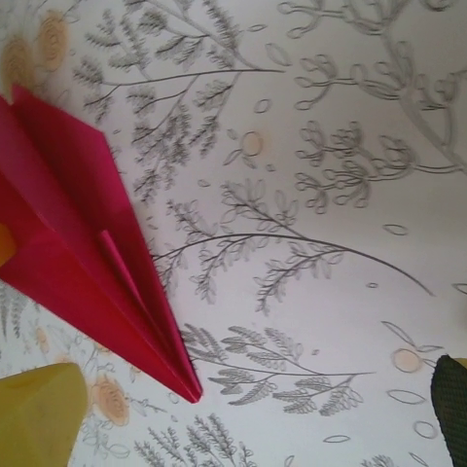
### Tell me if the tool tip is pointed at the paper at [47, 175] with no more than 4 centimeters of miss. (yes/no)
No

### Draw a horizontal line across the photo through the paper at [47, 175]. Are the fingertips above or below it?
Below

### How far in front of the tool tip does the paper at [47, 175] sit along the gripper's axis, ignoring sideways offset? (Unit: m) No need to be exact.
0.11 meters

